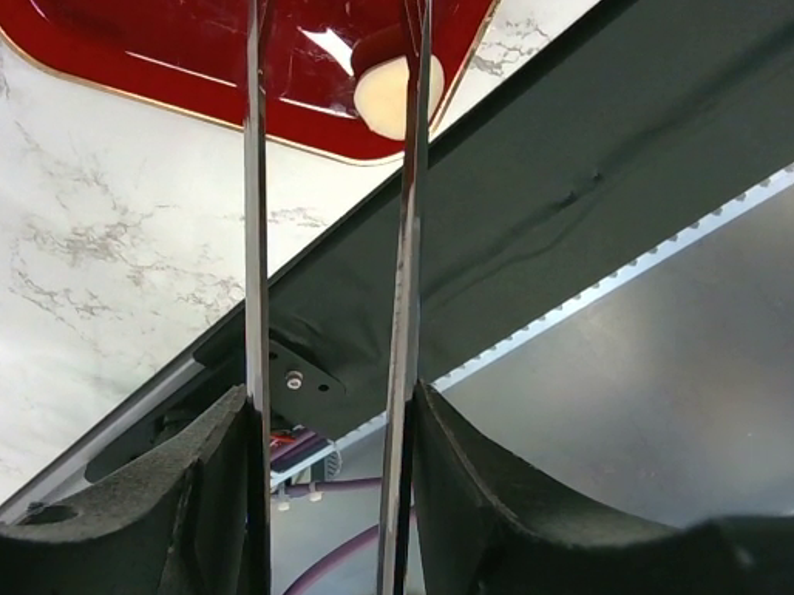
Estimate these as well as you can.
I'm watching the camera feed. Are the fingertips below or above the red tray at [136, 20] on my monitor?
In the photo, the fingertips are below the red tray at [136, 20].
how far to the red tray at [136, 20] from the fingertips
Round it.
Around 0.16 metres to the red tray at [136, 20].
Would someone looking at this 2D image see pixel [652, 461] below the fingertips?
Yes.
